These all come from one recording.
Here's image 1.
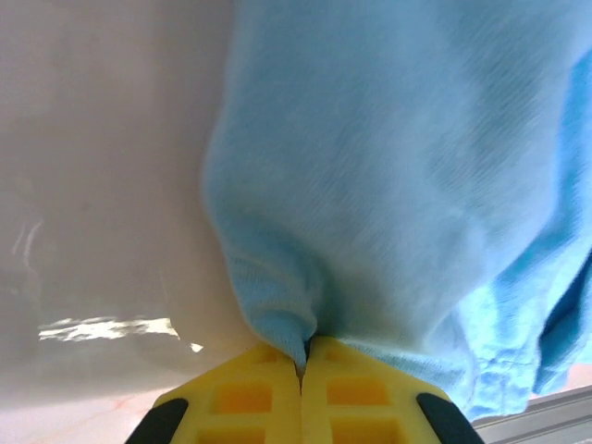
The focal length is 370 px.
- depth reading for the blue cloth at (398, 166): 8 cm.
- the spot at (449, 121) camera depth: 7 cm.
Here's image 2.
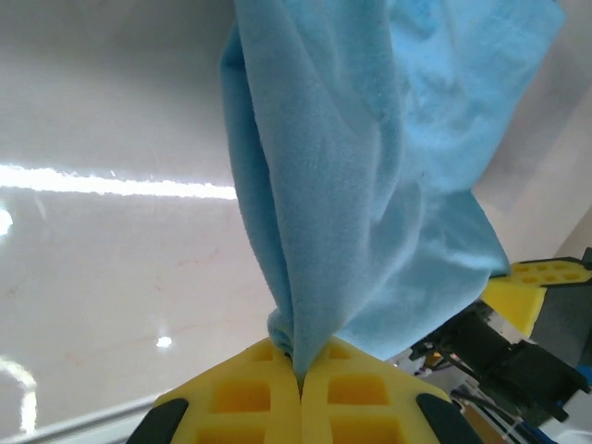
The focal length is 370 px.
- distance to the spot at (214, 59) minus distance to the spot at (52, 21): 3 cm.
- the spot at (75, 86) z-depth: 12 cm.
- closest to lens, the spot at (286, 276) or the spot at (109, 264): The spot at (286, 276).
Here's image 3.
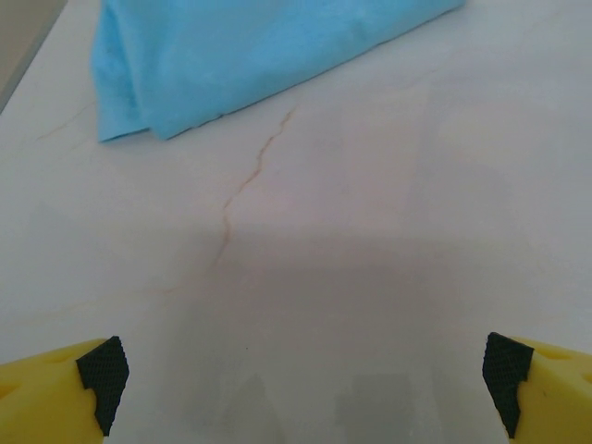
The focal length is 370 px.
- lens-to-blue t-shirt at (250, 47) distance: 19 cm.
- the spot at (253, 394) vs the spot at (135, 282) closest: The spot at (253, 394).
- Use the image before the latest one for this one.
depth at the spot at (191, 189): 16 cm.
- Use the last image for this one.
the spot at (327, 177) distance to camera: 17 cm.
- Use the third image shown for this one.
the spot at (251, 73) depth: 19 cm.
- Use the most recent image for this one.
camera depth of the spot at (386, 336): 14 cm.
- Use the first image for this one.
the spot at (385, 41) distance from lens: 6 cm.
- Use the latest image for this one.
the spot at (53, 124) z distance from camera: 23 cm.
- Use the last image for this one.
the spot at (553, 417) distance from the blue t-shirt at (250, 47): 19 cm.
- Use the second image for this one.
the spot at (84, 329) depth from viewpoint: 17 cm.
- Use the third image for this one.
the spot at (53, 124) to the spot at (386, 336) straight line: 24 cm.
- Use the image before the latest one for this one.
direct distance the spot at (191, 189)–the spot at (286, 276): 10 cm.
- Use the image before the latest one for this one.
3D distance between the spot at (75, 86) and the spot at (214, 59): 5 cm.
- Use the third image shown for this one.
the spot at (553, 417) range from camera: 7 cm.
